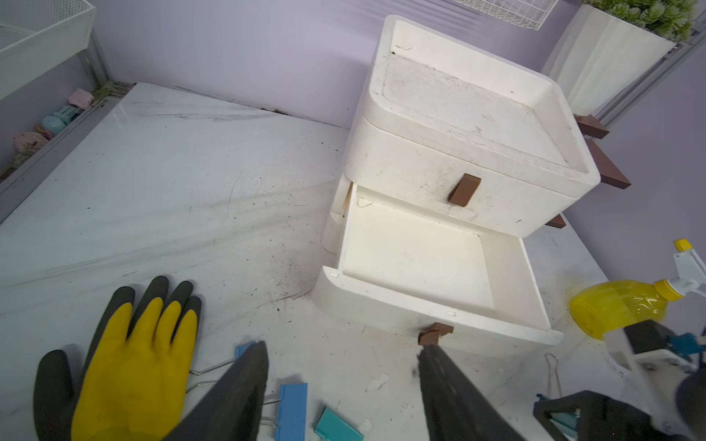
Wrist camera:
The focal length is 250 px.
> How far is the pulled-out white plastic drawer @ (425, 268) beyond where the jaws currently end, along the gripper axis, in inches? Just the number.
8.5
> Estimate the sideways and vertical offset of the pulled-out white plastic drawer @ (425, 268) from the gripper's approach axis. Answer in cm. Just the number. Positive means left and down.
[-10.9, 13.0]
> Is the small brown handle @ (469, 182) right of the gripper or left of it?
right
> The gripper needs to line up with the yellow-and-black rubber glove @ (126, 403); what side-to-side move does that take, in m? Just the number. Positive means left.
0.215
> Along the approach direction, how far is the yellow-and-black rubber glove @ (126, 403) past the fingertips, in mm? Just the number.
75
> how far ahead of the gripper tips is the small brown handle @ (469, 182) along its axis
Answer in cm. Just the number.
19.7
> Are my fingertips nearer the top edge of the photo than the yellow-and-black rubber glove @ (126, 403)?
yes
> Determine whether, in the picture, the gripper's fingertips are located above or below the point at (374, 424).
above
